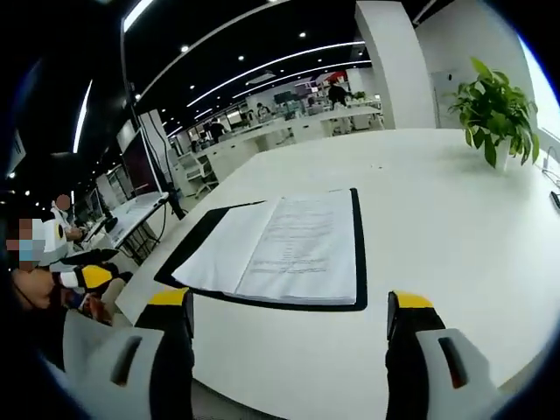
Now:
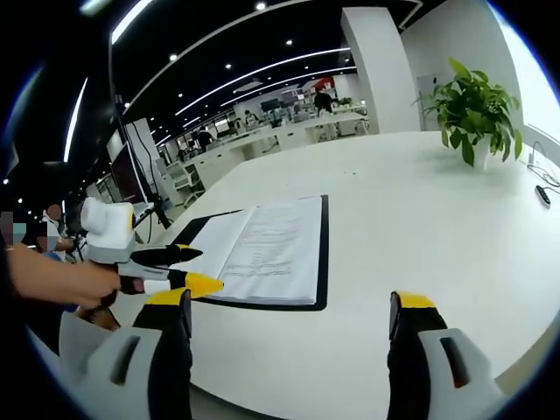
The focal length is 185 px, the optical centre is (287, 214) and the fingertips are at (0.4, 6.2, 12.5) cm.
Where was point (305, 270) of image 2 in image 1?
[343, 267]
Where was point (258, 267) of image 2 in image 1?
[290, 263]
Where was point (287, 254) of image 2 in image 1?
[321, 250]
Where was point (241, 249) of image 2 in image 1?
[269, 244]
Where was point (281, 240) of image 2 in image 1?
[313, 234]
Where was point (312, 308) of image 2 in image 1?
[352, 308]
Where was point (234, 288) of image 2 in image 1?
[265, 286]
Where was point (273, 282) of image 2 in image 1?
[309, 280]
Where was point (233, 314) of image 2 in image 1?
[264, 314]
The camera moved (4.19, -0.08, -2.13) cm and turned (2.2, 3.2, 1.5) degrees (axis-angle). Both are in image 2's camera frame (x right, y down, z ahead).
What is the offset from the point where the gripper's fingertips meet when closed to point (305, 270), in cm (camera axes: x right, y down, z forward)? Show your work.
In image 1: (343, 267)
Lens distortion: too large to triangulate
Depth ≈ 27.7 cm
Right of the camera ≈ 2.8 cm
Down from the camera ≈ 8.7 cm
From the fingertips = (right, down, depth) - fingertips = (2.8, 8.7, 27.7) - (0.4, 6.2, 12.5) = (2.4, 2.5, 15.2) cm
Is that point where the fingertips would close? no
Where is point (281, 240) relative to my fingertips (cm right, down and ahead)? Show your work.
In image 1: (313, 234)
Lens distortion: small
With the camera's turn undone = (313, 234) rotated by (-2.2, -3.2, -1.5) degrees = (303, 241)
Parallax in x = 303 - 281 = 22 px
Pixels from centre = 303 - 287 = 16 px
Depth = (focal length · move right - pixels from centre · move ahead) / parallax = (185 · 4.19 - 16 · (-2.13)) / 22 = (775.15 - (-34.08)) / 22 = 809.23 / 22 = 36.8 cm
Right of the camera = (x - centre x) · depth / focal length = (281 - 287) · 36.8 / 185 = -1.2 cm
Down from the camera = (y - centre y) · depth / focal length = (240 - 214) · 36.8 / 185 = 5.2 cm
From the fingertips = (right, down, depth) - fingertips = (-1.2, 5.2, 36.8) - (0.4, 6.2, 12.5) = (-1.6, -1.0, 24.3) cm
Is that point where the fingertips would close? no
